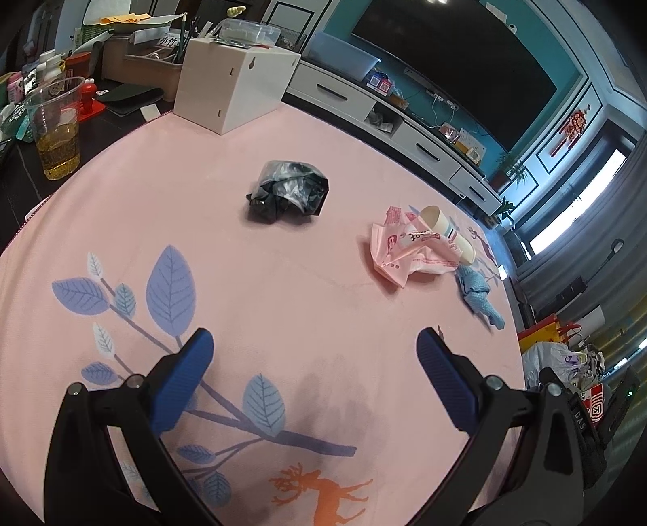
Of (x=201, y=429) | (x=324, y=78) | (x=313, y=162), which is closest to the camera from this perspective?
(x=201, y=429)

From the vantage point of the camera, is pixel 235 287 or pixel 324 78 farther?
pixel 324 78

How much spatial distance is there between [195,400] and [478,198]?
2.504 metres

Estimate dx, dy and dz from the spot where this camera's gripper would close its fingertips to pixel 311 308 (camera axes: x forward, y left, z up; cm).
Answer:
(6.8, 0.2, -0.4)

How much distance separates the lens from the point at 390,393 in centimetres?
18.2

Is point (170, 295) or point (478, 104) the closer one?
point (170, 295)

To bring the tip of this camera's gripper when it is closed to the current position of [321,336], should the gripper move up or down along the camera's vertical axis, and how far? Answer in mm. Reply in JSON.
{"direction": "down", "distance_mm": 24}

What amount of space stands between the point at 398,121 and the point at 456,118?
2.118 feet

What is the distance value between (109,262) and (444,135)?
232.0cm

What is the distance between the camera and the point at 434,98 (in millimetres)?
1585

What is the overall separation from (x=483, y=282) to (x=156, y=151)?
0.461 metres

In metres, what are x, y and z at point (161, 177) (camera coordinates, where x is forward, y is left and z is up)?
(0.205, 0.153, 0.083)

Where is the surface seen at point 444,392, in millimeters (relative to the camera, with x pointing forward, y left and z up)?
(76, -50, -51)

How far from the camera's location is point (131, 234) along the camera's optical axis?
16.1 centimetres

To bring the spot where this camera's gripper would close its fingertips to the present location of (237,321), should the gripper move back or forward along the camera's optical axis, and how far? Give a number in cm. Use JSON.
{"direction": "forward", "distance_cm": 3.6}

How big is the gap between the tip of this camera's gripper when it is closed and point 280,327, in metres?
0.055

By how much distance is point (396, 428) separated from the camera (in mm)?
164

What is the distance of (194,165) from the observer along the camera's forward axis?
0.765 ft

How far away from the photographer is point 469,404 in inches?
2.29

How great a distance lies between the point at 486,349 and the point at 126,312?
0.411 meters

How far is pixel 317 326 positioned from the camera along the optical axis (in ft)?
0.628

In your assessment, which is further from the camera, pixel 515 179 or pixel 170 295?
pixel 515 179

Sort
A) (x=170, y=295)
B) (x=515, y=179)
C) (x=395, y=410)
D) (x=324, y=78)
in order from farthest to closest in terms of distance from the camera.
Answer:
(x=515, y=179), (x=324, y=78), (x=395, y=410), (x=170, y=295)

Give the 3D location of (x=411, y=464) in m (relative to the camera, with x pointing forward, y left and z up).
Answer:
(0.146, -0.083, -0.173)

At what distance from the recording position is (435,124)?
1.744 m

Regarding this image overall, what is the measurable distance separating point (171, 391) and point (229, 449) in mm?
84

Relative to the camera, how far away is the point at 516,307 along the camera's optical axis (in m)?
1.522
